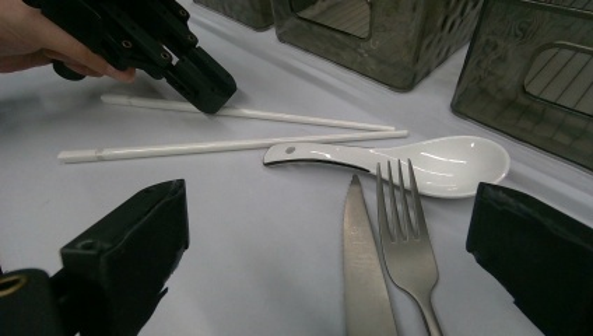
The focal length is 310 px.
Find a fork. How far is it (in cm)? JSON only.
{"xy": [409, 255], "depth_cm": 14.5}
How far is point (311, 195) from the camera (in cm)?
17.7
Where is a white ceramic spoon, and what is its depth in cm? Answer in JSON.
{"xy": [456, 161], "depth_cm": 16.6}
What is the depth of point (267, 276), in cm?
15.0
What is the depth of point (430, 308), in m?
0.13
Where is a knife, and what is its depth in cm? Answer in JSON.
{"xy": [369, 314], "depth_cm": 13.1}
